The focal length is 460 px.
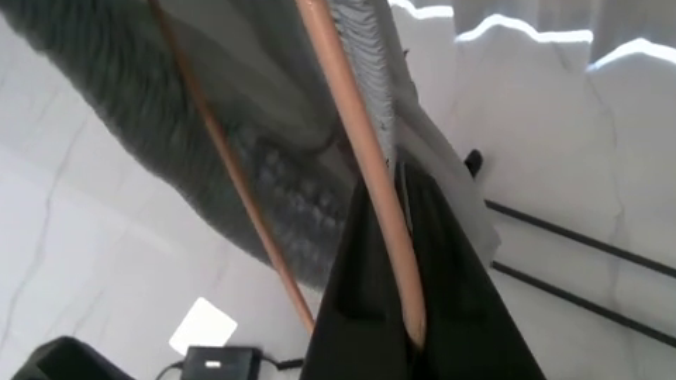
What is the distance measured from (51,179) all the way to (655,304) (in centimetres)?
193.0

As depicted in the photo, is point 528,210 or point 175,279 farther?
point 175,279

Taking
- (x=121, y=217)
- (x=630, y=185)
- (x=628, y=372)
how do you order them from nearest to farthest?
(x=628, y=372) < (x=630, y=185) < (x=121, y=217)

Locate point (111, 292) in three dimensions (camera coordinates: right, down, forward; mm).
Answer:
(-697, 316, 1421)

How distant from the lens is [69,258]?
1534 millimetres

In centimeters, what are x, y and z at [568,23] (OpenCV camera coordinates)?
(64.7, -46.9, 124.2)

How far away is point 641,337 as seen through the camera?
3.007 ft

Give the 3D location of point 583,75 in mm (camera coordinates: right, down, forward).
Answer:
(679, -317, 1221)

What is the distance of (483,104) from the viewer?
1.300 m

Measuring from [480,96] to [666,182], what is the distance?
0.522 metres

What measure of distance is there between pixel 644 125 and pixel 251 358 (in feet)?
3.803

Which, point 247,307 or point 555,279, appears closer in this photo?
point 555,279

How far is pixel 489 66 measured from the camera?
4.405 ft

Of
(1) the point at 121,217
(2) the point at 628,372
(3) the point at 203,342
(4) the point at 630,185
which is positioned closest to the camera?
(2) the point at 628,372

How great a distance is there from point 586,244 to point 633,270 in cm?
10.9

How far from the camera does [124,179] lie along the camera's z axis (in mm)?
1596

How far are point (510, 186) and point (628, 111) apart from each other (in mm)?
357

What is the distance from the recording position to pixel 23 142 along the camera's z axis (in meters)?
1.861

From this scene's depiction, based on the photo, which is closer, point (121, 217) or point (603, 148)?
point (603, 148)

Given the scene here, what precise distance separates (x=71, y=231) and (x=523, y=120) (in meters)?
1.504

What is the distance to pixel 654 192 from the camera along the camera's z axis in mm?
1030

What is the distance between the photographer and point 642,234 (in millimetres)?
1000

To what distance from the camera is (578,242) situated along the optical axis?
3.414 ft
